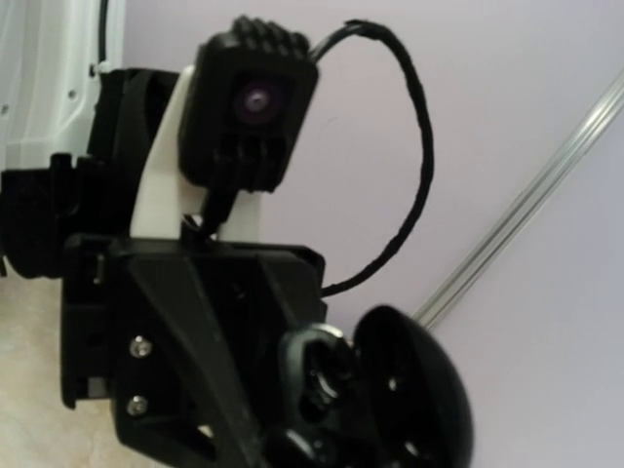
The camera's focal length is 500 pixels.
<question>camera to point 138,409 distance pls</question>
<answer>~146 mm</answer>
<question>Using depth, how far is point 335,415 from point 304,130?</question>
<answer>~595 mm</answer>
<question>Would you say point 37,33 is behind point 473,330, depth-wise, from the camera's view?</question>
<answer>No</answer>
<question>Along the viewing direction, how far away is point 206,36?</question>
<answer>~561 mm</answer>
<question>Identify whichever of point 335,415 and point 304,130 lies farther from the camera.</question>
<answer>Point 304,130</answer>
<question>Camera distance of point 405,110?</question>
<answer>~696 mm</answer>
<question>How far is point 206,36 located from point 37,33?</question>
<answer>~327 mm</answer>
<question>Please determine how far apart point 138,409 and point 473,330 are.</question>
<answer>~819 mm</answer>
